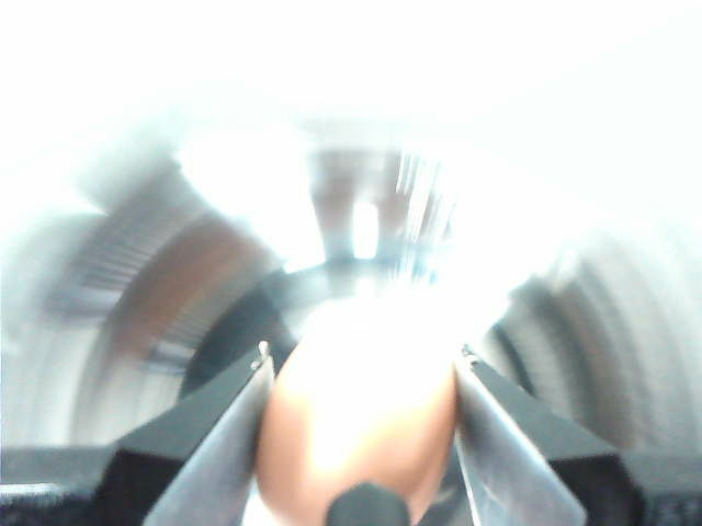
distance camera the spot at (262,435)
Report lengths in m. Roughly 0.107 metres.
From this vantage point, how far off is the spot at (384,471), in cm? Roughly 9.2 centimetres.
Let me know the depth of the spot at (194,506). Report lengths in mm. Roughly 89 millimetres.
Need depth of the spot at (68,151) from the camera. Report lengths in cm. Roughly 19.2 centimetres.
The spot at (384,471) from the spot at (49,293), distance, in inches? Roughly 5.6 inches.
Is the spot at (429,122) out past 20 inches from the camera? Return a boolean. False
